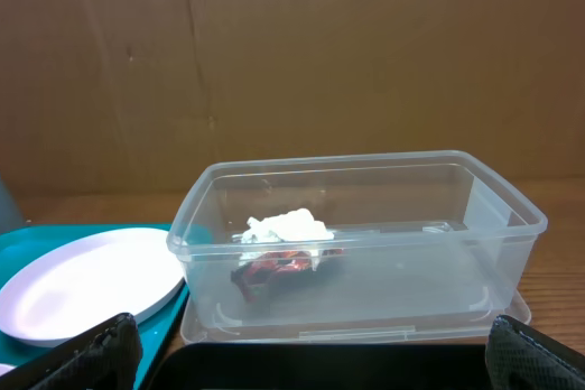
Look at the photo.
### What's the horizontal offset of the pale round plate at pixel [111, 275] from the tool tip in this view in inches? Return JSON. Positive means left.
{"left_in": 9.0}

